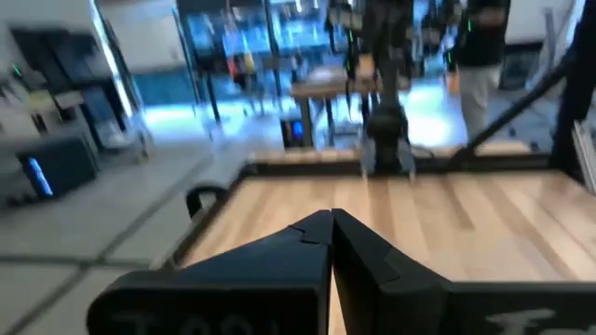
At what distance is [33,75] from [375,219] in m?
4.54

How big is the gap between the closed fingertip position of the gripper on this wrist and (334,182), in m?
0.61

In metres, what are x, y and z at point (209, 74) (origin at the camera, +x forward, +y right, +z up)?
(4.507, -1.363, 1.433)

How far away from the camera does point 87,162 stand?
10.126 ft

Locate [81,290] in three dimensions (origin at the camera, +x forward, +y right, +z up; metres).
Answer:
(1.713, -1.260, -0.691)

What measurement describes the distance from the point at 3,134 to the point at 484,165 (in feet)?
12.78

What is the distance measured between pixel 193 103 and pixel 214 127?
0.55 metres

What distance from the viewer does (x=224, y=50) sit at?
435.7 cm

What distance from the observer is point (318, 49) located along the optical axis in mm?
4057

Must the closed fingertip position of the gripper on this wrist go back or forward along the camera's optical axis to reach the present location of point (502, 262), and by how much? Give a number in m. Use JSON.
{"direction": "forward", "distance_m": 0.317}

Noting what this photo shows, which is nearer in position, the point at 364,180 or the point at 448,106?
the point at 364,180

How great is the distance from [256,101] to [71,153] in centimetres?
246.8

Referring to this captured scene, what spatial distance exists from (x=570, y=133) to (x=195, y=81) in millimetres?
4708

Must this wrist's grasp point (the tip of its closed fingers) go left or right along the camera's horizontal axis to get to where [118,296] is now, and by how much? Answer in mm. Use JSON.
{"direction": "left", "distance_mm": 31}

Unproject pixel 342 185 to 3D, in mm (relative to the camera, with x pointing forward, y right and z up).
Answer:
(698, 95, -35)

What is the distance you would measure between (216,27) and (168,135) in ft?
5.58

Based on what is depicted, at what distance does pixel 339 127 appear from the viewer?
3208mm

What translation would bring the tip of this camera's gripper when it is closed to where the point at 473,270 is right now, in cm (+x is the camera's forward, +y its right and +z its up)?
(31.2, 23.3, -12.2)

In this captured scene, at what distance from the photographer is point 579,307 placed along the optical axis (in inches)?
1.38

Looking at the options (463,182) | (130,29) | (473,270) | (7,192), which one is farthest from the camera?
(130,29)

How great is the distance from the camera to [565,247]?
43.9 cm

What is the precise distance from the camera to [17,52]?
3467mm

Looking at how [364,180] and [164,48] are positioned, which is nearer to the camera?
[364,180]

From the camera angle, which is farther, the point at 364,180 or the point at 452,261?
the point at 364,180

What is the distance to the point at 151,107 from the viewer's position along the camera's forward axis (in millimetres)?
4824

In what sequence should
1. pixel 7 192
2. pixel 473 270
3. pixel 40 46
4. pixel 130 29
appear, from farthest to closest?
pixel 130 29 > pixel 40 46 > pixel 7 192 > pixel 473 270

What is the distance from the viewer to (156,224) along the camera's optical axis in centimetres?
227.7
